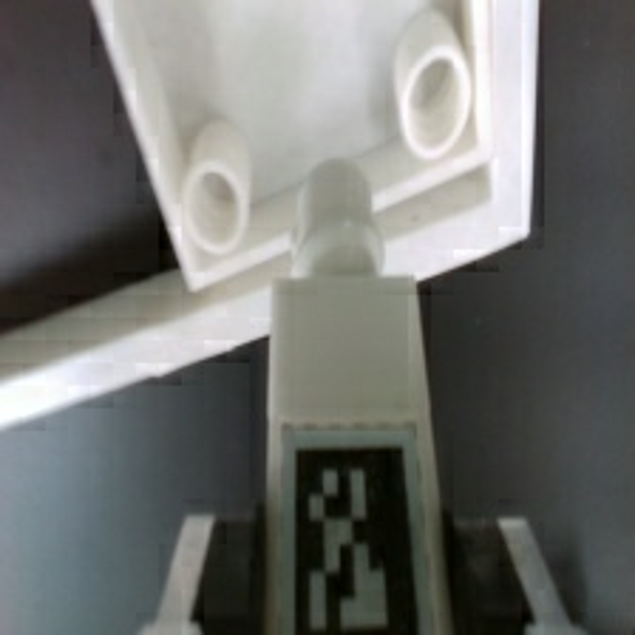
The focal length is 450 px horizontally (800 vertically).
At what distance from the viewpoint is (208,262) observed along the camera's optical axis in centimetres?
25.0

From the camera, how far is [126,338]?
268 millimetres

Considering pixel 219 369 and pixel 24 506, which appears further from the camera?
pixel 24 506

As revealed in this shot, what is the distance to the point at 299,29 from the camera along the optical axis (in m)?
0.229

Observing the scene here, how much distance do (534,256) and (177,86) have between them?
22.3cm

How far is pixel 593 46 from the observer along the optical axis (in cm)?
23.8

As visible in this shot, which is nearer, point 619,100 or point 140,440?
point 619,100

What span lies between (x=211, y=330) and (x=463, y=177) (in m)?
0.151

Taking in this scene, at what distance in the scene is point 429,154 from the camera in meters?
0.224

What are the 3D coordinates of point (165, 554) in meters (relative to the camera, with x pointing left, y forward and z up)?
(0.140, 0.403, -0.122)

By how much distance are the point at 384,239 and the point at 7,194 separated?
0.720 ft

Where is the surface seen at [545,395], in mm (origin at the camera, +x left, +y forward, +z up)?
(-166, 335, -35)

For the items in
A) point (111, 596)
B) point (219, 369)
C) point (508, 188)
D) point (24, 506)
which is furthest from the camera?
point (111, 596)

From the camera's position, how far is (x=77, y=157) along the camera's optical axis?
0.836 feet

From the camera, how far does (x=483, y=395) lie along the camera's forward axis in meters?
0.334

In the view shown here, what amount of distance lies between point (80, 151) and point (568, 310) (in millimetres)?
311

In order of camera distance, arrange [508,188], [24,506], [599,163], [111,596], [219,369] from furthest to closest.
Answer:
1. [111,596]
2. [24,506]
3. [219,369]
4. [599,163]
5. [508,188]

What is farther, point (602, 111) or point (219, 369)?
point (219, 369)

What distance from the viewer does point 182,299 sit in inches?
10.51

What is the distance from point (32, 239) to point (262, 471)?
18.4 cm

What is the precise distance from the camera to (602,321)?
1.013ft

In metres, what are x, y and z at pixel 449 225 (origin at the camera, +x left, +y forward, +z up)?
(-0.069, 0.242, 0.027)

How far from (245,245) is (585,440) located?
28.2 cm
